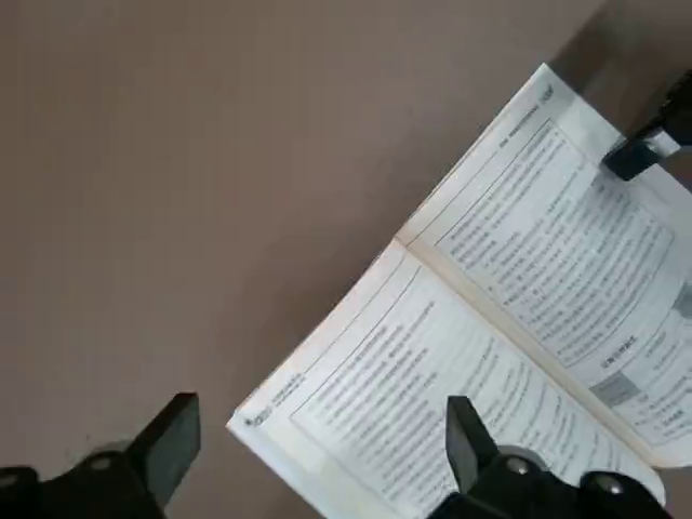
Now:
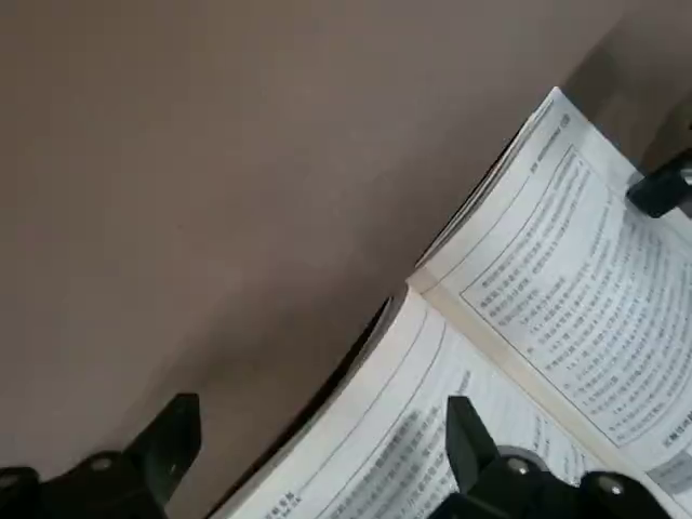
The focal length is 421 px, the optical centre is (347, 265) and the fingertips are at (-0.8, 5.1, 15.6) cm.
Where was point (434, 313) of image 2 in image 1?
[411, 258]
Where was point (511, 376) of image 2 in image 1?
[475, 307]
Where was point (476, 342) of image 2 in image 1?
[446, 280]
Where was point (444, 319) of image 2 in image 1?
[420, 263]
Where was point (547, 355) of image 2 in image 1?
[504, 292]
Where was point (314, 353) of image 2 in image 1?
[323, 288]
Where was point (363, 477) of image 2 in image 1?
[347, 367]
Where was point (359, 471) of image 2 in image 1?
[344, 363]
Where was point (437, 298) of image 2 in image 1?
[417, 248]
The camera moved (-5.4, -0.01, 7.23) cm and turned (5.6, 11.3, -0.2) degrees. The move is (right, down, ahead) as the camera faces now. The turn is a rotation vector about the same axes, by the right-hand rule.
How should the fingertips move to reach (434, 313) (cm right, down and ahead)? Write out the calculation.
Same point in image 1: (411, 258)
Lens distortion: small
Corrected for the turn = (411, 258) rotated by (-5.6, -11.3, 0.2) degrees = (327, 299)
Disparity in x = 327 - 434 = -107 px
Pixels from centre = 327 - 347 = -20 px
Depth = (focal length · move right - pixels from centre · move ahead) / disparity = (421 · (-5.4) - (-20) · 7.23) / (-107) = (-2273.4 - (-144.6)) / (-107) = -2128.8 / (-107) = 19.9 cm
Right of the camera = (x - centre x) · depth / focal length = (434 - 347) · 19.9 / 421 = 4.1 cm
Down from the camera = (y - centre y) · depth / focal length = (313 - 265) · 19.9 / 421 = 2.3 cm
Offset = (right, down, depth) - fingertips = (4.1, 2.3, 19.9) - (-0.8, 5.1, 15.6) = (4.9, -2.8, 4.3) cm
Would closing now pinch that exact spot? no
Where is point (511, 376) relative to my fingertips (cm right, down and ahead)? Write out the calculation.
Same point in image 1: (475, 307)
Lens distortion: small
Corrected for the turn = (475, 307) rotated by (-5.6, -11.3, 0.2) degrees = (389, 347)
Disparity in x = 389 - 511 = -122 px
Pixels from centre = 389 - 347 = 42 px
Depth = (focal length · move right - pixels from centre · move ahead) / disparity = (421 · (-5.4) - 42 · 7.23) / (-122) = (-2273.4 - 303.66) / (-122) = -2577.06 / (-122) = 21.1 cm
Right of the camera = (x - centre x) · depth / focal length = (511 - 347) · 21.1 / 421 = 8.2 cm
Down from the camera = (y - centre y) · depth / focal length = (376 - 265) · 21.1 / 421 = 5.6 cm
Offset = (right, down, depth) - fingertips = (8.2, 5.6, 21.1) - (-0.8, 5.1, 15.6) = (9.0, 0.5, 5.5) cm
Would closing now pinch that exact spot? no
